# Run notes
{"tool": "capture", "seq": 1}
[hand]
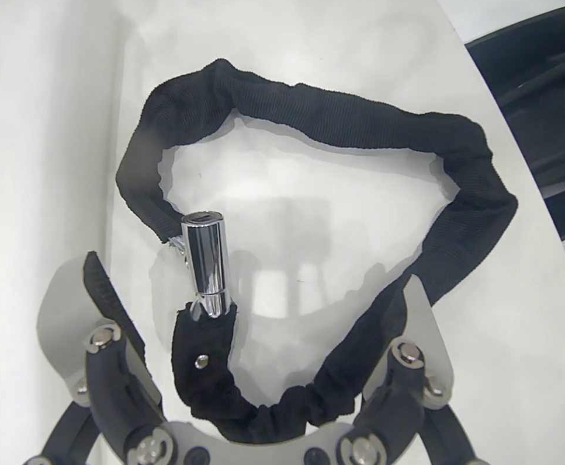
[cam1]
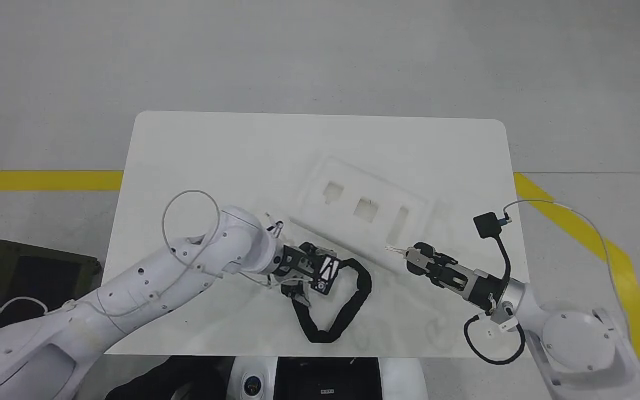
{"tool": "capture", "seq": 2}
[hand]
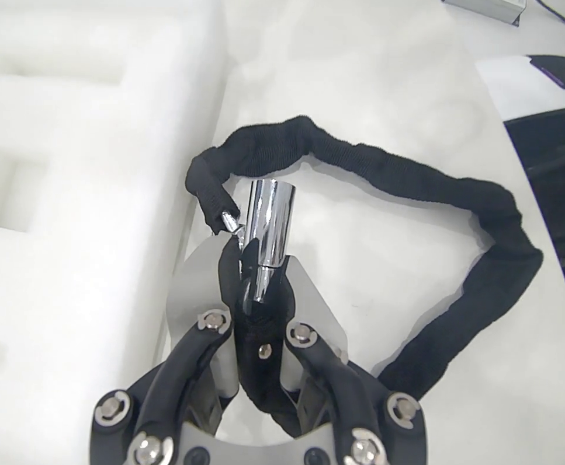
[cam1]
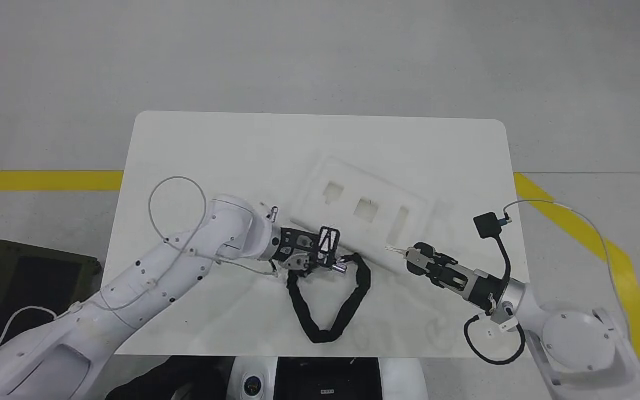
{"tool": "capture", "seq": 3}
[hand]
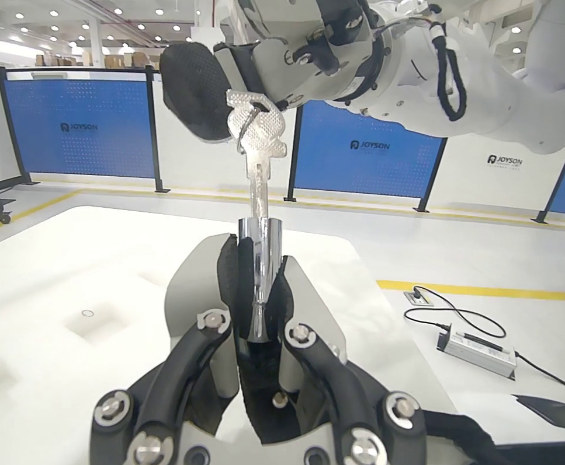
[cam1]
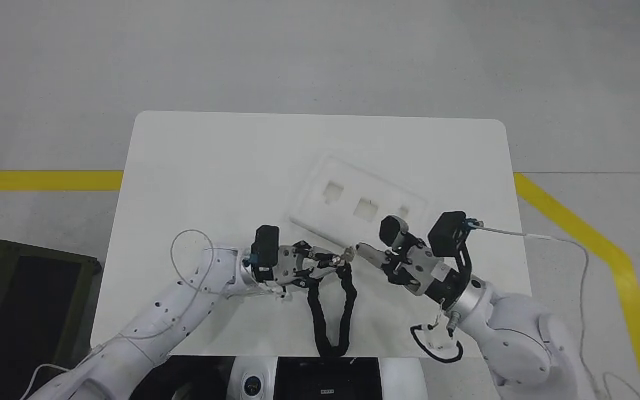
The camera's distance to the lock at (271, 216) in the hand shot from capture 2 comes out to 12 cm.
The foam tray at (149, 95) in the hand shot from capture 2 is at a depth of 16 cm.
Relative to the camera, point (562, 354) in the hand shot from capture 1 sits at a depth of 15 cm.
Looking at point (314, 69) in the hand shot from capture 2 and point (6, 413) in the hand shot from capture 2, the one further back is point (314, 69) in the hand shot from capture 2.
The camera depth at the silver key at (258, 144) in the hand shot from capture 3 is 13 cm.
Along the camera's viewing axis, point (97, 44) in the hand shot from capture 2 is 17 cm out.
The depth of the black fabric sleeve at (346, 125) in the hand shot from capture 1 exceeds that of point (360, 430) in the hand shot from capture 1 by 9 cm.
